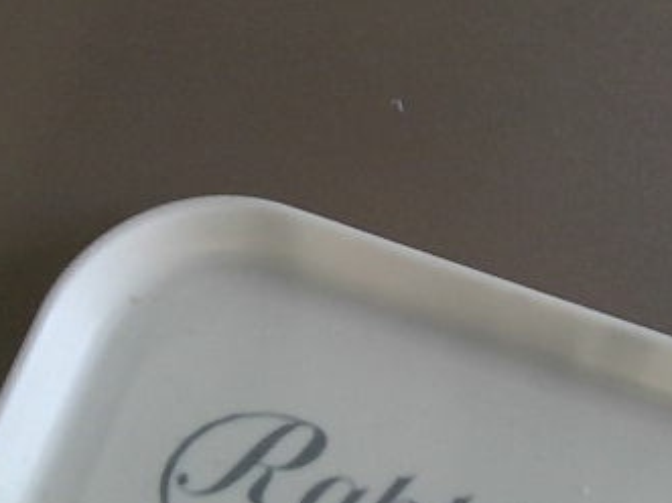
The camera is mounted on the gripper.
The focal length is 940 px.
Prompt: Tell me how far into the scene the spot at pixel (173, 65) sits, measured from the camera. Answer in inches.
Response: 8.1 inches from the camera.

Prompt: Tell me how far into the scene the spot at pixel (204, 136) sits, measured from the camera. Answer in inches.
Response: 7.8 inches from the camera.

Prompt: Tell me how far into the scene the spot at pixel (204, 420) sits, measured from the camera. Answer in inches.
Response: 6.9 inches from the camera.

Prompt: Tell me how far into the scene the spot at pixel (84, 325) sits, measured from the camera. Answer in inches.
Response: 7.0 inches from the camera.

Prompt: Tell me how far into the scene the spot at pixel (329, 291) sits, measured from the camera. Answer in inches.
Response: 7.2 inches from the camera.

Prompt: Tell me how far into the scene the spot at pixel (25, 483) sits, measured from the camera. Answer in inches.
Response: 6.7 inches from the camera.

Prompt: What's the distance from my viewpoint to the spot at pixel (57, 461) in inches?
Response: Depth: 6.8 inches.

